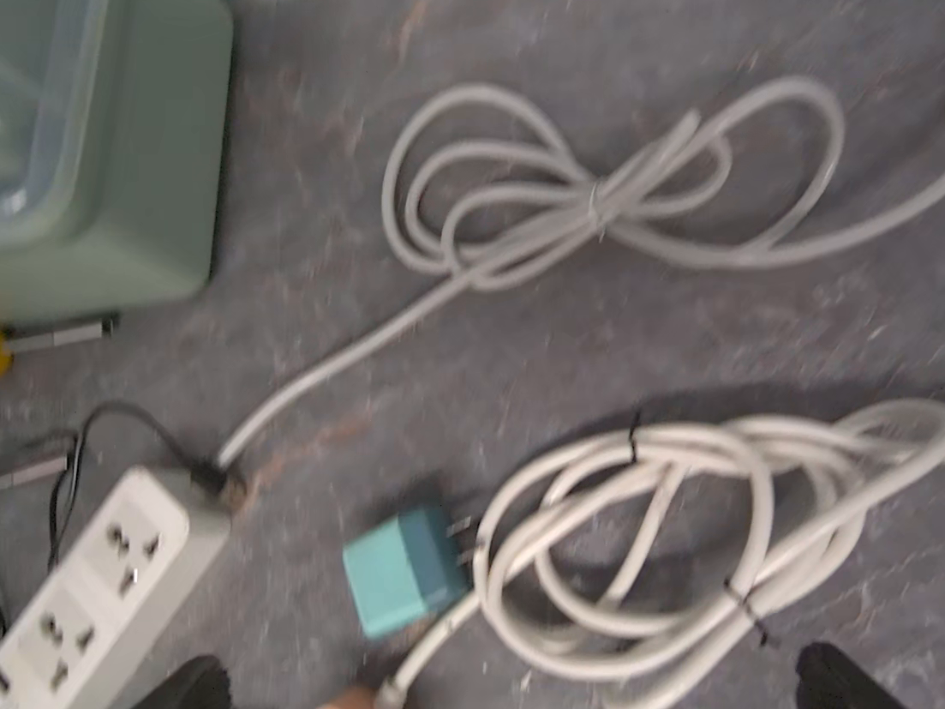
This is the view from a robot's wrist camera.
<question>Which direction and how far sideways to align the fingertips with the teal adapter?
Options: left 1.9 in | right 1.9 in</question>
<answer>left 1.9 in</answer>
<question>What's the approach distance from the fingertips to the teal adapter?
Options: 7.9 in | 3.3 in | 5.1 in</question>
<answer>5.1 in</answer>
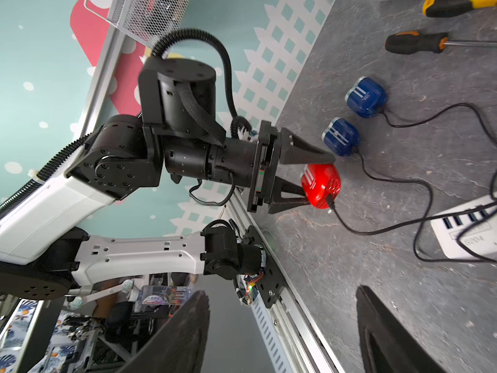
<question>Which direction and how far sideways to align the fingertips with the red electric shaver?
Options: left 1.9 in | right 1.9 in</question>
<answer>right 1.9 in</answer>
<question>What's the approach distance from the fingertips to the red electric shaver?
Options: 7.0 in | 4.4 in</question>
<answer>7.0 in</answer>
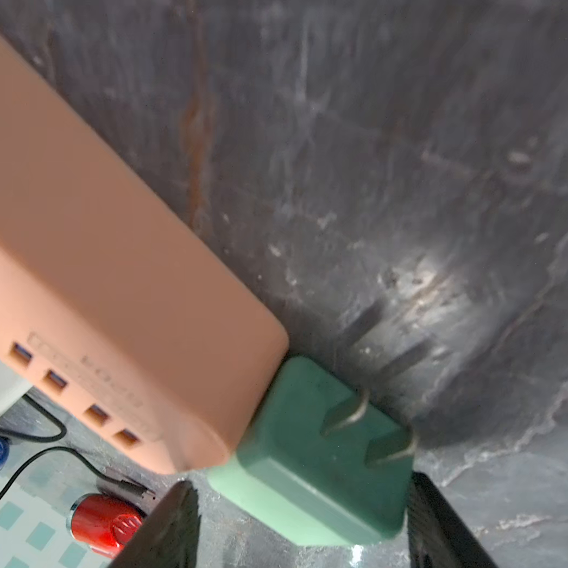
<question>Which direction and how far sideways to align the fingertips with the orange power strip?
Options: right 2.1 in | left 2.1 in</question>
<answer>left 2.1 in</answer>
